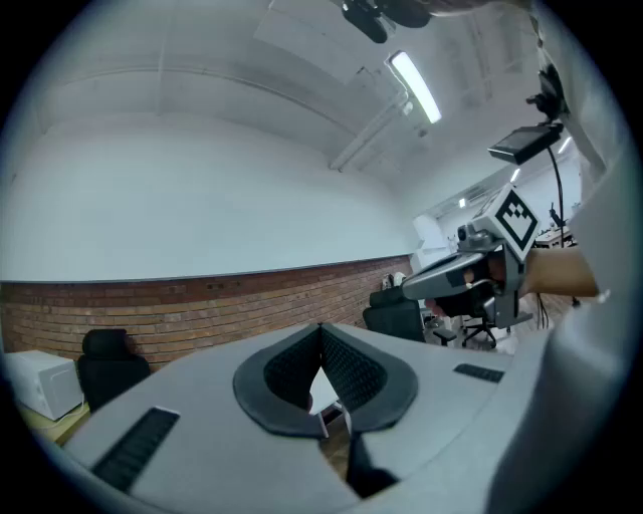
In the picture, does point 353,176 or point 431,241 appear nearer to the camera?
point 353,176

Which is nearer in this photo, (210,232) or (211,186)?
(210,232)

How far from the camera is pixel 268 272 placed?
1125 mm

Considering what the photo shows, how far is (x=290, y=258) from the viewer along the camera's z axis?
1.120 m

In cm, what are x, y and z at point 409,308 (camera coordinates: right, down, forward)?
(79.5, 49.5, 117.5)

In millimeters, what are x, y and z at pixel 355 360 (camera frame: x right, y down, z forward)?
(20, 60, 72)

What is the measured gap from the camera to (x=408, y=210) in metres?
2.749

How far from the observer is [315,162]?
1753mm

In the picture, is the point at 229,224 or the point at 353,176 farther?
the point at 353,176

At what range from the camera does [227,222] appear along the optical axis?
0.920m

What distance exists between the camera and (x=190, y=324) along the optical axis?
0.706 m

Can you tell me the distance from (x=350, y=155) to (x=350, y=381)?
2.251 meters

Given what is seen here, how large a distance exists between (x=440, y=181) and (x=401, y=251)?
5.272 ft

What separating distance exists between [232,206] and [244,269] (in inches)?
18.51

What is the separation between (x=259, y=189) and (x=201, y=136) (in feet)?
2.613

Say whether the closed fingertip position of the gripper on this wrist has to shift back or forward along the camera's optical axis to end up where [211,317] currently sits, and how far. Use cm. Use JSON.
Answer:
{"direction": "forward", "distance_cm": 68.5}

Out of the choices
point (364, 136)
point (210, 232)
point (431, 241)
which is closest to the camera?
point (210, 232)

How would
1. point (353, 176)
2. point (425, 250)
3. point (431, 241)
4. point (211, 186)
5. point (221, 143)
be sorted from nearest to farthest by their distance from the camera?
point (211, 186) → point (221, 143) → point (353, 176) → point (425, 250) → point (431, 241)

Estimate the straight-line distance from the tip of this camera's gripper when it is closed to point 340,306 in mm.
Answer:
1386

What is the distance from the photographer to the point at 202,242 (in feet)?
2.586

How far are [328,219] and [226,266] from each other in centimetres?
103.1

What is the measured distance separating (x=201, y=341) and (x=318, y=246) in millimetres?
1124

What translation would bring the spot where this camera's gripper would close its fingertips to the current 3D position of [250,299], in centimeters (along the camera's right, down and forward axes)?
(-49.1, 27.7, 87.2)

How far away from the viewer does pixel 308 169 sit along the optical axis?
5.308 feet

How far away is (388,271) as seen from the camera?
6.930ft

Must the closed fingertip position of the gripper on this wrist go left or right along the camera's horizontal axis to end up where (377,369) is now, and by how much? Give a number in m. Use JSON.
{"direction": "right", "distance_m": 0.020}

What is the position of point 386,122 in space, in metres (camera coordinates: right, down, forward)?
(0.799, -1.557, 1.385)
